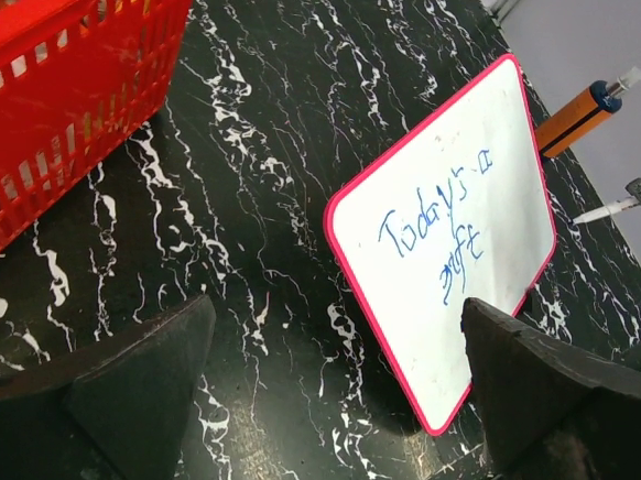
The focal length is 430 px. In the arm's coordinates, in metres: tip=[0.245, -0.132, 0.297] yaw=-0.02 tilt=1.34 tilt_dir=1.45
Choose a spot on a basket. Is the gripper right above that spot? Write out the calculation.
Basket: at (82, 54)
Spot straight below the gripper: (216, 397)
Error right in the image ≈ -0.136 m
Error up in the image ≈ 0.185 m
Image right, in the arm's axes = (cos(yaw), sin(yaw)) = (cos(-0.02), sin(-0.02)) = (1.000, -0.020)
Image up, in the arm's axes = (-sin(yaw), cos(yaw)) = (0.020, 1.000)
Move = error right × image right + error up × image up = -0.136 × (1.000, -0.020) + 0.185 × (0.020, 1.000) = (-0.132, 0.188) m
Target = tip + move = (0.245, -0.132) + (-0.132, 0.188) = (0.113, 0.056) m
Length of the move = √((-0.132)² + 0.188²) = 0.230 m
Lined up (within 0.02 m)? 0.230 ≥ 0.02, so no
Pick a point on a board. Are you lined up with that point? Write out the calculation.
Board: at (444, 221)
Spot straight below the gripper: (216, 397)
Error right in the image ≈ 0.178 m
Error up in the image ≈ 0.157 m
Image right, in the arm's axes = (cos(yaw), sin(yaw)) = (cos(-0.02), sin(-0.02)) = (1.000, -0.020)
Image up, in the arm's axes = (-sin(yaw), cos(yaw)) = (0.020, 1.000)
Move = error right × image right + error up × image up = 0.178 × (1.000, -0.020) + 0.157 × (0.020, 1.000) = (0.181, 0.153) m
Target = tip + move = (0.245, -0.132) + (0.181, 0.153) = (0.426, 0.021) m
Length of the move = √(0.181² + 0.153²) = 0.237 m
Lined up (within 0.02 m)? 0.237 ≥ 0.02, so no
